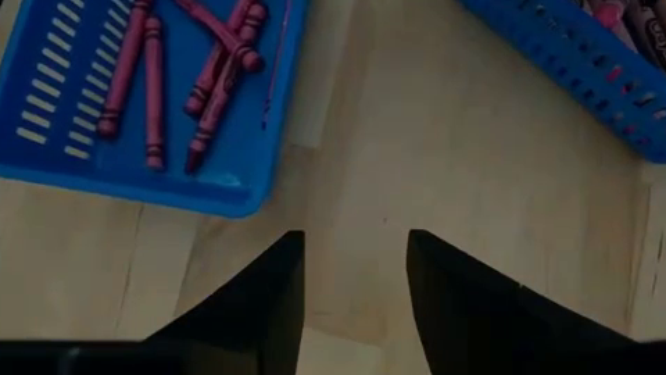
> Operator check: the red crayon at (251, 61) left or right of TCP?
left
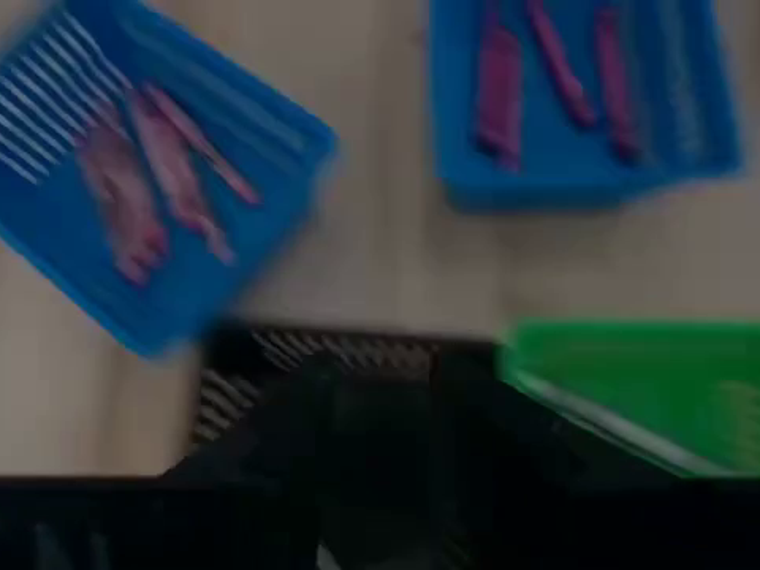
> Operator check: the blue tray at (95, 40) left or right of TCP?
left
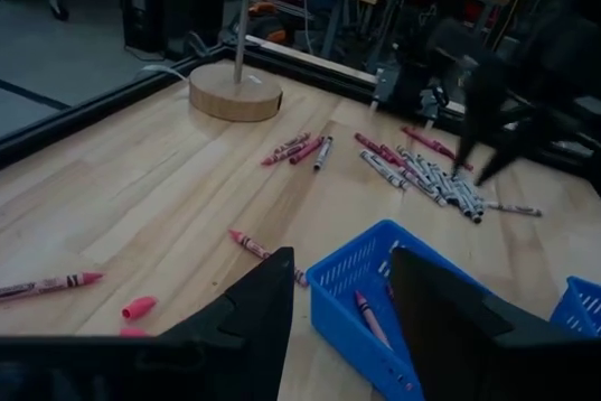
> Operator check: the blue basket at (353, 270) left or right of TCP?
right
